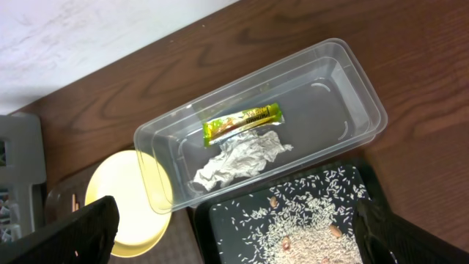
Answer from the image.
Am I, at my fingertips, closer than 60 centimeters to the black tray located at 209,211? yes
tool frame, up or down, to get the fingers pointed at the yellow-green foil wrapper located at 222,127 down
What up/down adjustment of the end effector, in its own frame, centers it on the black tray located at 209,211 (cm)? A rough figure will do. down 22 centimeters
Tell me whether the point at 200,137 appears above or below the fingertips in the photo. above
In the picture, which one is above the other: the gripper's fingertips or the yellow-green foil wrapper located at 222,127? the yellow-green foil wrapper located at 222,127
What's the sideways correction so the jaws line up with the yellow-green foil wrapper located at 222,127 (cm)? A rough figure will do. left 2 centimeters
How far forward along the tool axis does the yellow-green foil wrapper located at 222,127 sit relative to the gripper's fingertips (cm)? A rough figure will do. 29 centimeters
